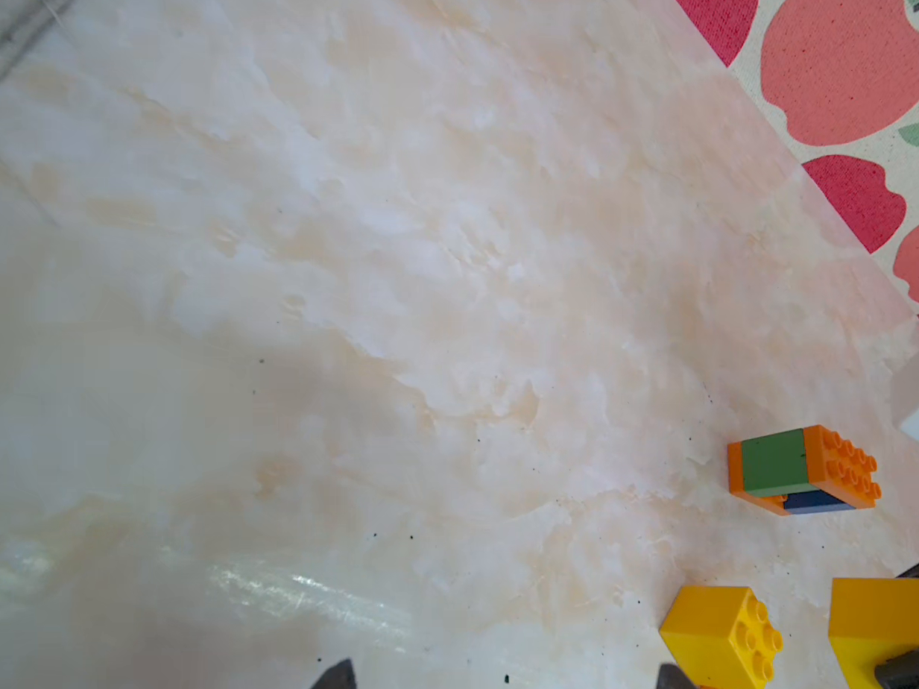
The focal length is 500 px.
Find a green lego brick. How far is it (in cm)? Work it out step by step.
Pixel: (776, 455)
Edge pixels: (769, 436), (781, 494)
Span in pixels = sqrt((781 - 769)**2 + (494 - 436)**2) = 59 px
True span ~ 3.4 cm
Depth = focal length * true span / span in pixels = 500 * 3.4 / 59 = 28.8 cm
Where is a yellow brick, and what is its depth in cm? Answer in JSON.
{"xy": [721, 636], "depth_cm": 22.6}
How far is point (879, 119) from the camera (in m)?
0.55
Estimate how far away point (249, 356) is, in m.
0.17
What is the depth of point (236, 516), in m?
0.15
